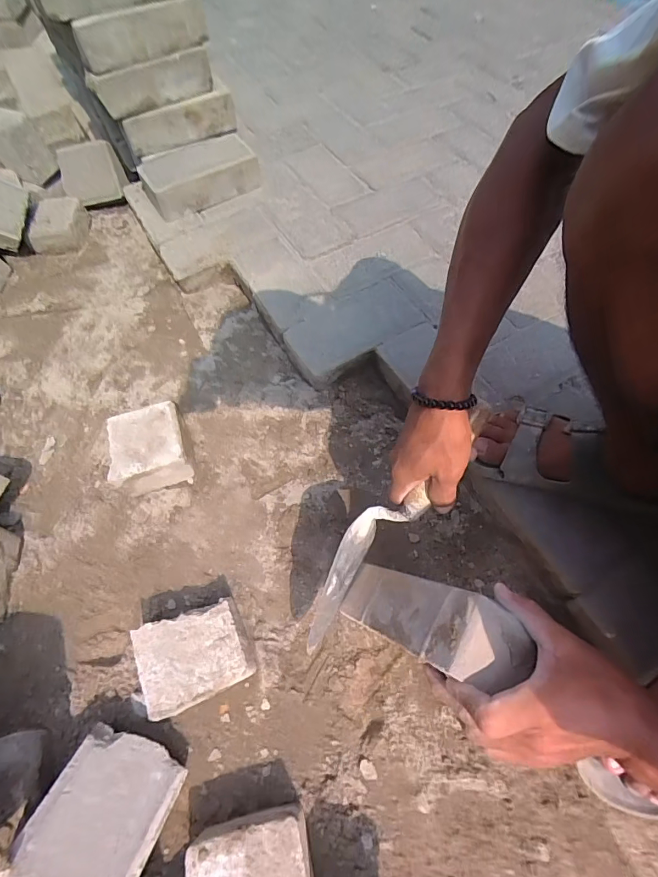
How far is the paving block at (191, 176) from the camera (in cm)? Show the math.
Edges: (146, 192), (257, 159)
Actual size ≈ 22.3 cm
Apparent size = √((257 - 146)² + (192 - 159)²) = 116 px
Focal length ≈ 420 px
Distance = focal length × actual size / apparent size = 420 × 22.3 / 116 = 80.7 cm
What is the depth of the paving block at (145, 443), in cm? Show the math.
Edges: (107, 481), (190, 460)
Actual size ≈ 12.5 cm
Apparent size = √((190 - 107)² + (481 - 460)²) = 86 px
Distance = focal length × actual size / apparent size = 420 × 12.5 / 86 = 61.0 cm
